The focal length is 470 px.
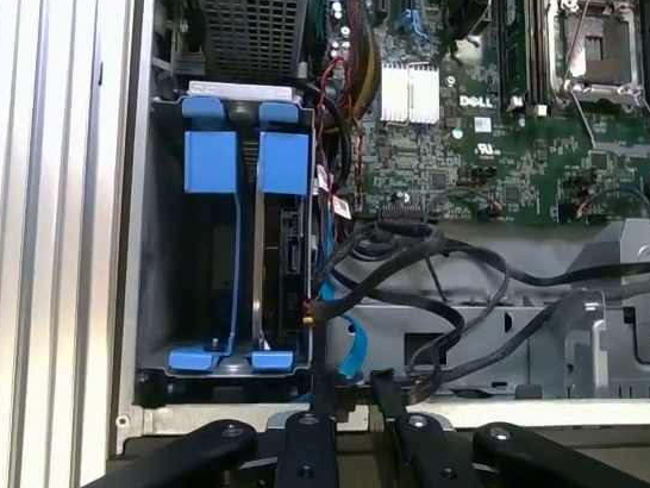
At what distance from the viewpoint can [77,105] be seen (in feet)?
1.128

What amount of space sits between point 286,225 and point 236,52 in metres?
0.131

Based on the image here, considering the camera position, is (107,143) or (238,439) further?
(107,143)

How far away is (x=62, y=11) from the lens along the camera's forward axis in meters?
0.349

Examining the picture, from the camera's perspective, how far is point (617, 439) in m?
0.195

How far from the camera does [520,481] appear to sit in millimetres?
101

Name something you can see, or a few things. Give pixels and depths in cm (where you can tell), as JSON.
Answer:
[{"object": "blue wire", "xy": [358, 346]}, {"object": "disk", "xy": [288, 255], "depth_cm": 20.1}]

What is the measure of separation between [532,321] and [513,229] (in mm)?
137

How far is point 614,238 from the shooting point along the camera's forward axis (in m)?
0.288

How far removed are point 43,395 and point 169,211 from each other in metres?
0.184

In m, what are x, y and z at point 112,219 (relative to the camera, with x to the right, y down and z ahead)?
(-0.154, -0.018, 0.338)

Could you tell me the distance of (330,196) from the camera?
285 millimetres

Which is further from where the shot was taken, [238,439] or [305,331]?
[305,331]

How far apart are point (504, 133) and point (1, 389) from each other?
40.5 centimetres

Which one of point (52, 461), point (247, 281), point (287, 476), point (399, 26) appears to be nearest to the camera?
point (287, 476)

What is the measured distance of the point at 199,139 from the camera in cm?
19.6

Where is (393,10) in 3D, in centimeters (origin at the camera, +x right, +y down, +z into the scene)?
(5.3, -18.0, 36.3)

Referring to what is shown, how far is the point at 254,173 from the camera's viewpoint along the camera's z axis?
21.9 cm
